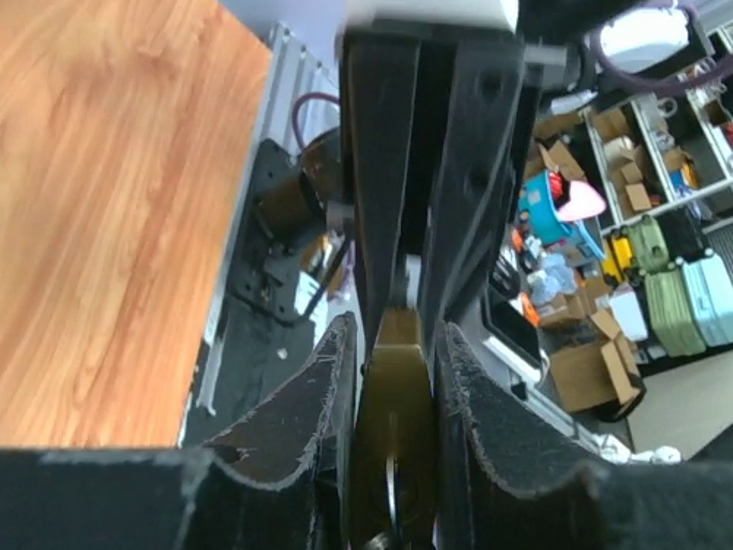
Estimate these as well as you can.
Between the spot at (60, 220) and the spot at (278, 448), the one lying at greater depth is the spot at (60, 220).
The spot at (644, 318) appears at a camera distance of 154.2 in.
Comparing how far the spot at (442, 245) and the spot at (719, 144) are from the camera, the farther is the spot at (719, 144).
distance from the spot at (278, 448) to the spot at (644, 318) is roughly 166.8 in
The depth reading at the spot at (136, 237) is 19.1 in.
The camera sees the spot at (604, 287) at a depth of 152.3 in.
